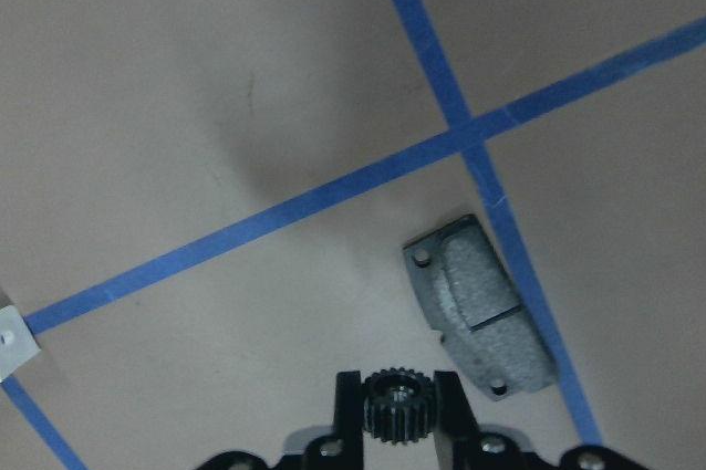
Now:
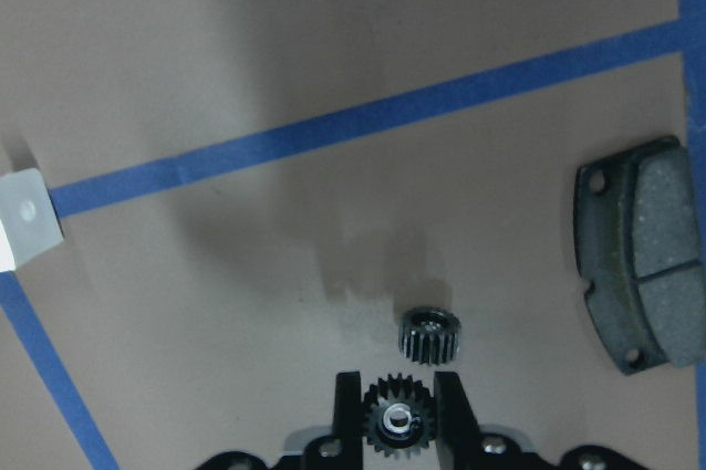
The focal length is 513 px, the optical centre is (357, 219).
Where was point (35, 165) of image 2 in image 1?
[11, 302]
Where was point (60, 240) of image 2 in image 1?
[37, 351]
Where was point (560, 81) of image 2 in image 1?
[368, 189]
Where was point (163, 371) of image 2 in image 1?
[129, 434]
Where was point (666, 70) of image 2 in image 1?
[451, 167]
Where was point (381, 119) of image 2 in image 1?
[241, 237]
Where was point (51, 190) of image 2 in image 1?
[26, 317]
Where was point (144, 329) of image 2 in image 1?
[109, 405]
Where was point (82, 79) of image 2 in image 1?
[30, 243]
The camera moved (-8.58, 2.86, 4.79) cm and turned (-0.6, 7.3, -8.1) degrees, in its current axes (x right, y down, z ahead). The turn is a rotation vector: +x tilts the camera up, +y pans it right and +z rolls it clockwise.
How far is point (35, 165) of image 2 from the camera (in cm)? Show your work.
Match in image 1: (11, 302)
Lens distortion: small
Corrected for the turn = (11, 302) rotated by (0.6, -7.3, 8.1) degrees = (-102, 245)
Shift in x = -102 − 35 = -137 px
Pixels from centre = -102 − 357 = -459 px
Depth = (focal length × move right − pixels from centre × move ahead) / shift = (513 × (-8.58) − (-459) × 4.79) / (-137) = (-4401.54 − (-2198.61)) / (-137) = -2202.93 / (-137) = 16.1 cm
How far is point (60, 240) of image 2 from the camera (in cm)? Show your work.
Match in image 1: (37, 351)
Lens distortion: small
Corrected for the turn = (37, 351) rotated by (0.6, -7.3, 8.1) degrees = (-78, 302)
Shift in x = -78 − 60 = -138 px
Pixels from centre = -78 − 357 = -435 px
Depth = (focal length × move right − pixels from centre × move ahead) / shift = (513 × (-8.58) − (-435) × 4.79) / (-138) = (-4401.54 − (-2083.65)) / (-138) = -2317.89 / (-138) = 16.8 cm
